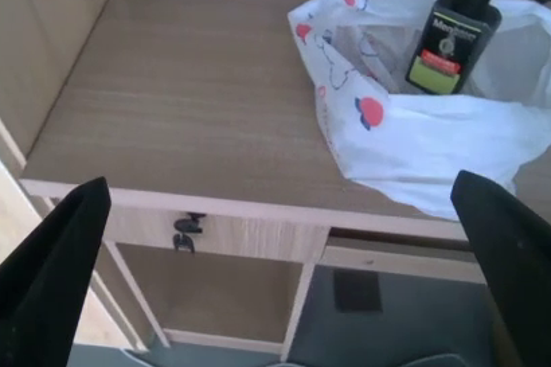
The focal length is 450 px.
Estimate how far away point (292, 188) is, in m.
0.423
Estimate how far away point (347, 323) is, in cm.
105.3
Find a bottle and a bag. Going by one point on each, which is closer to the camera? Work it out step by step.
Bottle: pixel (462, 20), depth ≈ 41.6 cm
Bag: pixel (406, 137), depth ≈ 35.7 cm
Depths: 35.7 < 41.6
Closer to the camera: bag
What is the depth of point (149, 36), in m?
0.550
